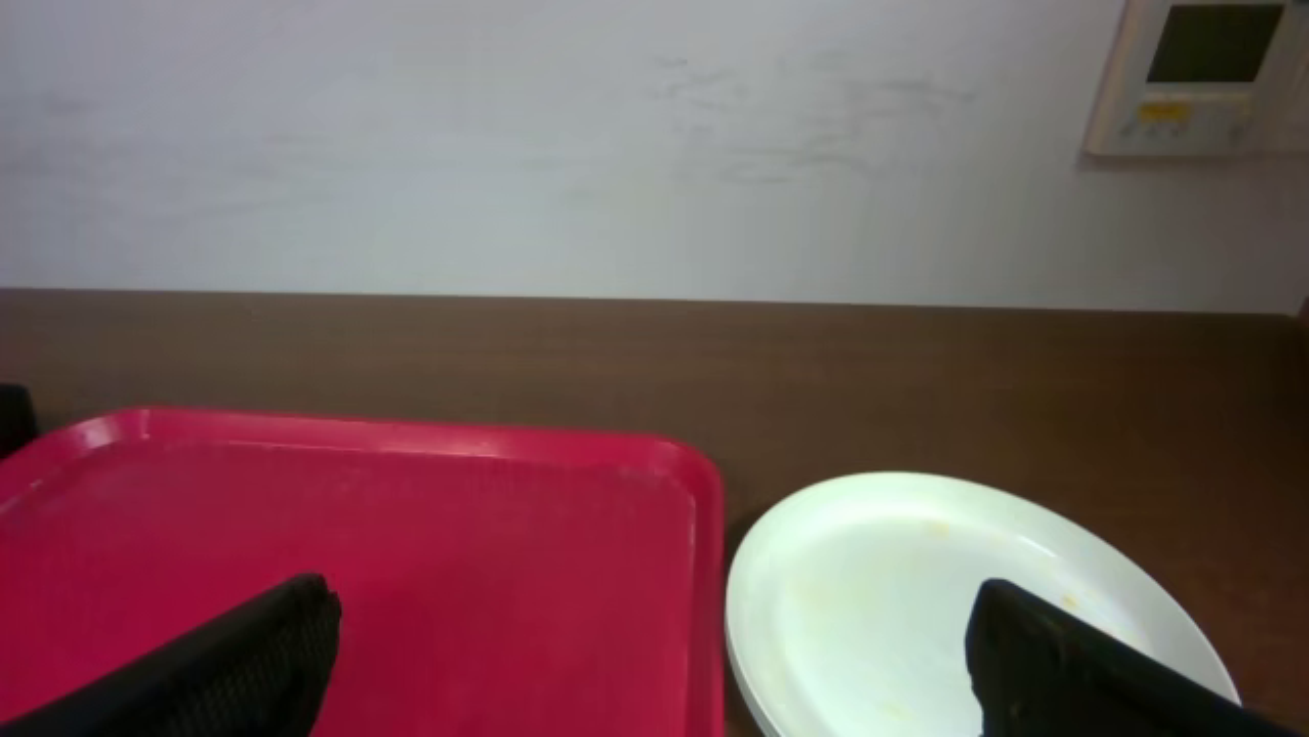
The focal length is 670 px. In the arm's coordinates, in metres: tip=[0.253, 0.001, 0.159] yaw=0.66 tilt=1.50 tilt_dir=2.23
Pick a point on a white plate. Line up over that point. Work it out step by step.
White plate: pixel (866, 561)
Going straight down, the gripper lands: below the picture
Gap right in the picture ≈ 0.106 m
Gap up in the picture ≈ 0.176 m
Picture right, in the arm's axes = (cos(yaw), sin(yaw)) = (cos(0.66), sin(0.66)) = (0.790, 0.613)
Picture up, in the arm's axes = (-sin(yaw), cos(yaw)) = (-0.613, 0.790)
Move = gap right · picture right + gap up · picture up = 0.106 · (0.790, 0.613) + 0.176 · (-0.613, 0.790) = (-0.024, 0.204) m
New position = tip + move = (0.253, 0.001) + (-0.024, 0.204) = (0.229, 0.205) m
Distance to move = √((-0.024)² + 0.204²) = 0.205 m
Already lined up (within 0.02 m)? 0.205 ≥ 0.02, so no
